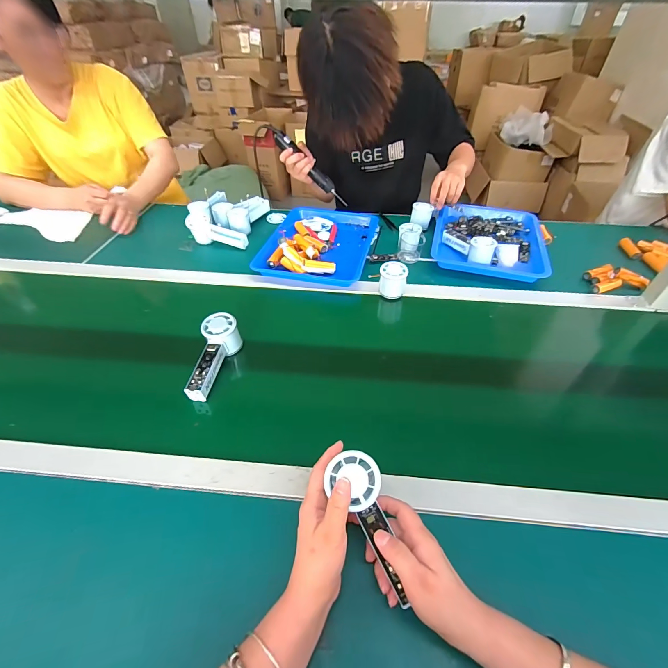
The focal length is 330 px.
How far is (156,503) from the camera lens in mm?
406

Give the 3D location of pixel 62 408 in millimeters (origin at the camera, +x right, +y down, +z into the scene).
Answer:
(-559, 155, 689)

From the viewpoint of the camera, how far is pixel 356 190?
3.967ft

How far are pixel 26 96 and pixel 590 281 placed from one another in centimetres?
164.9

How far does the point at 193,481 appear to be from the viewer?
42.8 centimetres

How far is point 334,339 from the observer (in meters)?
1.22

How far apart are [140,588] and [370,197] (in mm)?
1203

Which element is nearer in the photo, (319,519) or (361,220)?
(319,519)

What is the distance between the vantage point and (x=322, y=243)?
84.0 centimetres

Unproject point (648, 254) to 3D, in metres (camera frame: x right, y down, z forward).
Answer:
(0.791, -0.198, 0.800)

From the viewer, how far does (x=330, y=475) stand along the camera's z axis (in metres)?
0.33

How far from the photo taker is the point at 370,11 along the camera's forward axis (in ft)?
2.50

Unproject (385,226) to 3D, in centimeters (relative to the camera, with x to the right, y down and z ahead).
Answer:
(14.8, -30.1, 93.3)

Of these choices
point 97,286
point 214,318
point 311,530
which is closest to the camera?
point 311,530

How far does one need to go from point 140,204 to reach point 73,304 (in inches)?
19.06

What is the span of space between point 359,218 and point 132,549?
2.930 feet

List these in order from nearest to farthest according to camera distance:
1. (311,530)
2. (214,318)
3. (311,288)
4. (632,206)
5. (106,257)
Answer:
(311,530)
(214,318)
(311,288)
(106,257)
(632,206)

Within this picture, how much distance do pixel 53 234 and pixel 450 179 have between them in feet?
3.53

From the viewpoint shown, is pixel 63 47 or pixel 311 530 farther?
pixel 63 47

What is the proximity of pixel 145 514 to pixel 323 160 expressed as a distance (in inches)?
43.93

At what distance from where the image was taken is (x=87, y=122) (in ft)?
3.55

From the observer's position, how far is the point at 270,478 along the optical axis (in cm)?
42.6
